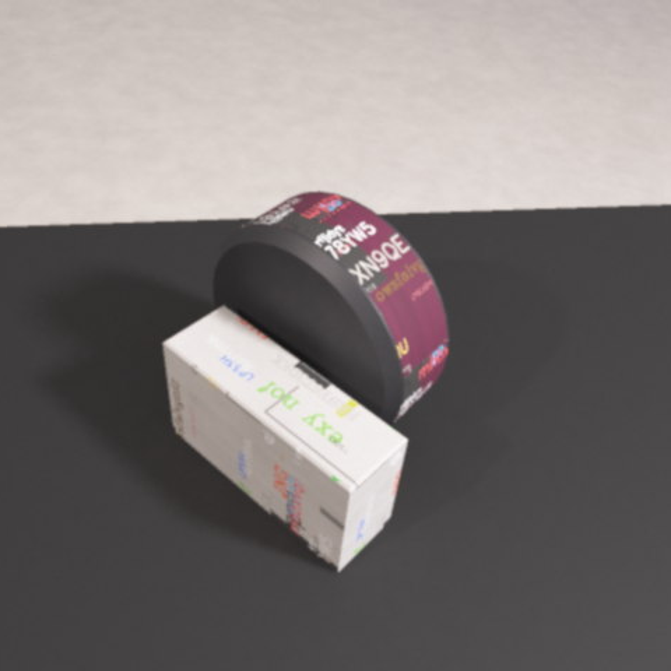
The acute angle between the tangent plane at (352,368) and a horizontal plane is 90°.
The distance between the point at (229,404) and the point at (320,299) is 4.3 centimeters.
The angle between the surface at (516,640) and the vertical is 90°.
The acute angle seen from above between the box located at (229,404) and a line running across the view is 42°.
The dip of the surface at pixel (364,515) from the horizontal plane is 90°.
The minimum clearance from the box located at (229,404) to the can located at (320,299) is 0.5 centimeters.
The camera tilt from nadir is 45°.
